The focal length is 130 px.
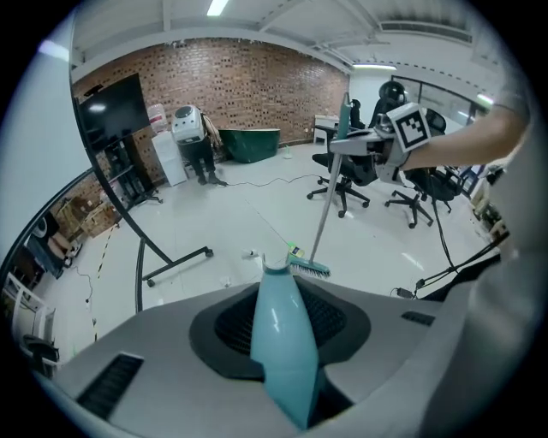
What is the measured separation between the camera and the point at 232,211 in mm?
1202

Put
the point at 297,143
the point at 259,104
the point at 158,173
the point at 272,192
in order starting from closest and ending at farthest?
the point at 272,192 → the point at 158,173 → the point at 259,104 → the point at 297,143

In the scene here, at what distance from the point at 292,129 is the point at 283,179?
2.019m

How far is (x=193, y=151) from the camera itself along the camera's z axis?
128.3 centimetres

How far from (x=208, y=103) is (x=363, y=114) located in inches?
157.10

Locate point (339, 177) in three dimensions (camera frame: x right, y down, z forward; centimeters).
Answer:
(91.3, -55.5, 165.5)

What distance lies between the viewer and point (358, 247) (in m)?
0.843

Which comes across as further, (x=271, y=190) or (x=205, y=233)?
(x=271, y=190)

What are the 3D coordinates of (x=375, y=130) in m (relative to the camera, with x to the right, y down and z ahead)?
(0.203, -0.175, 0.190)

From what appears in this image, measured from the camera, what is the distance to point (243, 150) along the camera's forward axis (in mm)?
1960

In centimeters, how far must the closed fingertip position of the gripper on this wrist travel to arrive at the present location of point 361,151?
24.4

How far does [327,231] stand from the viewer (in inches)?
38.45

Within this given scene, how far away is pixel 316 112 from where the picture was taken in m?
2.845

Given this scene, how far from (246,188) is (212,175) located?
0.575 meters

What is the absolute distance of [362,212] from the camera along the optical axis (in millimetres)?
1121

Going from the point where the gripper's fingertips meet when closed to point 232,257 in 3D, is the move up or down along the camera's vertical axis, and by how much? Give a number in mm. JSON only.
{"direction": "down", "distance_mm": 231}

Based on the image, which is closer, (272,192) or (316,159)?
(316,159)

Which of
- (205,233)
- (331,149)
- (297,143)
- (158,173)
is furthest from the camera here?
(297,143)

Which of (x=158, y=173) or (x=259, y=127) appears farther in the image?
(x=259, y=127)

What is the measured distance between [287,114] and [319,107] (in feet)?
3.952

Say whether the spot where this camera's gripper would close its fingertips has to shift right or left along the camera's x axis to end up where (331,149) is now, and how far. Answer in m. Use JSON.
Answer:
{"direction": "right", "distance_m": 0.106}

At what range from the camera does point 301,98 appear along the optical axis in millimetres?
2397

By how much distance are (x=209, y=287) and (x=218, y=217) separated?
25.18 inches

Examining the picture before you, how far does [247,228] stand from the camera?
1035 millimetres

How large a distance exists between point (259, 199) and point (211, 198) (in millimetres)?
573

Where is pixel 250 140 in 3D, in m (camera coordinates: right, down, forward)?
(-0.389, -1.235, 1.884)

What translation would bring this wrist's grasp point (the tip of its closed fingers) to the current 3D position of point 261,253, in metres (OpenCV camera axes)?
(-0.097, 0.200, 0.750)
